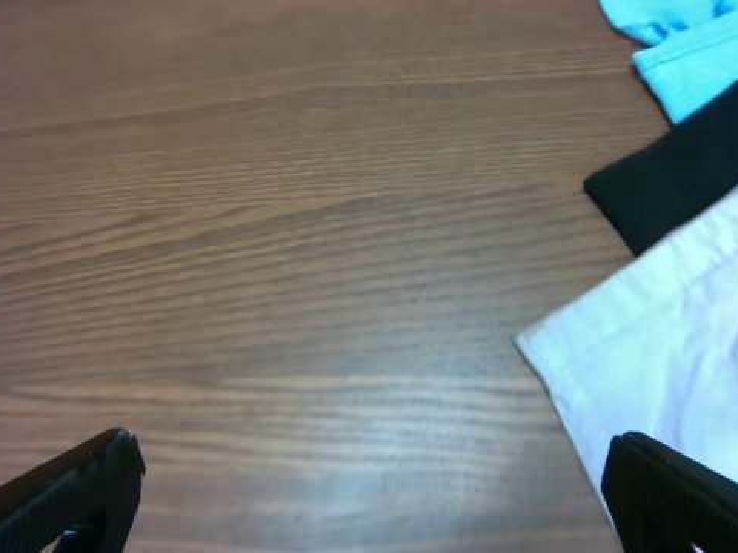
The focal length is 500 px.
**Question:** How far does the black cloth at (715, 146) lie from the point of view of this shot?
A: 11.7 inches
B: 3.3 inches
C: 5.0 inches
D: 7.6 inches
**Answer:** A

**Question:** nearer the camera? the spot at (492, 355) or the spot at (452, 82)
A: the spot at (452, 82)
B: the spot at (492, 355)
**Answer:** B

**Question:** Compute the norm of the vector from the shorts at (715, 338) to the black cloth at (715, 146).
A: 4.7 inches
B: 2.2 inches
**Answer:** A

